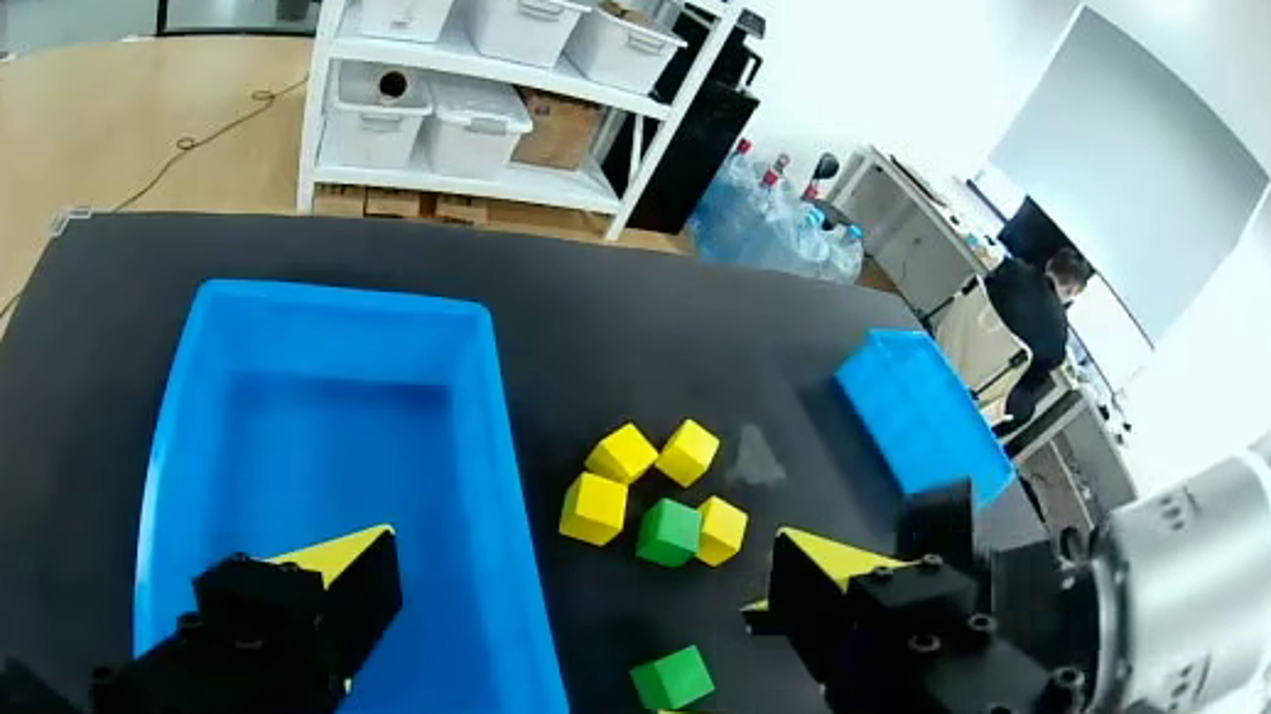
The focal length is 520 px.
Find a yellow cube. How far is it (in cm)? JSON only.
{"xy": [688, 452], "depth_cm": 34.2}
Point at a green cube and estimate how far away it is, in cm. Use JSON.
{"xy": [671, 680], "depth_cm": 22.7}
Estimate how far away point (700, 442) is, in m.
0.35
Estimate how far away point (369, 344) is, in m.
0.28
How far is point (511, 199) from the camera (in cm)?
182.4
